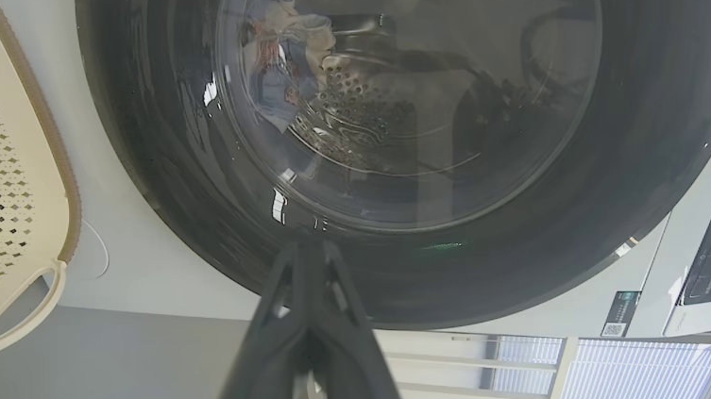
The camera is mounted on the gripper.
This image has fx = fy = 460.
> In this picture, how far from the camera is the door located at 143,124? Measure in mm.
approx. 349 mm
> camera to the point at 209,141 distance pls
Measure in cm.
approx. 37.1 cm
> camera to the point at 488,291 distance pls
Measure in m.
approx. 0.408 m
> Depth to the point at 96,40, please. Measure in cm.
approx. 31.3 cm
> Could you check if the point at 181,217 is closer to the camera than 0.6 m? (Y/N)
Y
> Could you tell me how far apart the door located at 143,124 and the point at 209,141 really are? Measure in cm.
approx. 5.3 cm
